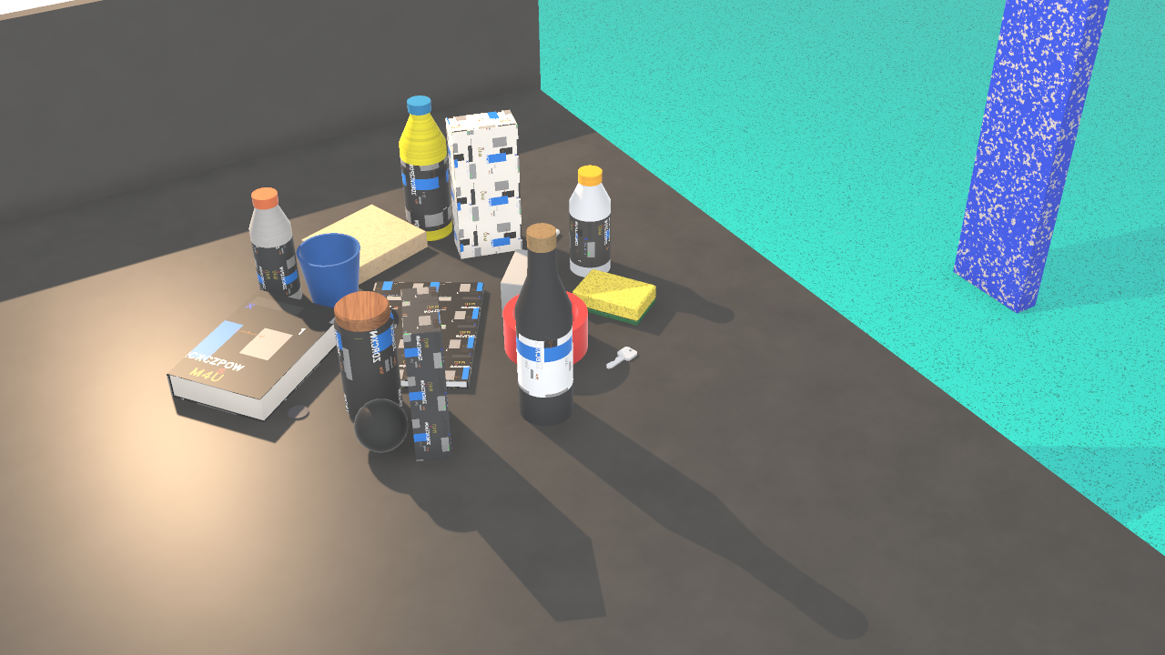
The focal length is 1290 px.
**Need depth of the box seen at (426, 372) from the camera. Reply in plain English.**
The camera is 4.2 ft from the box seen at (426, 372).

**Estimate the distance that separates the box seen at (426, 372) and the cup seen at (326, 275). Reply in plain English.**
Approximately 1.0 ft.

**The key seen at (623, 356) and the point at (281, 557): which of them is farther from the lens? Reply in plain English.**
The key seen at (623, 356), by depth.

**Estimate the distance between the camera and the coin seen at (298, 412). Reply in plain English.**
About 4.7 ft from the camera.

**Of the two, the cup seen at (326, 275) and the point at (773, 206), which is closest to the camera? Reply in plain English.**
Should be the cup seen at (326, 275).

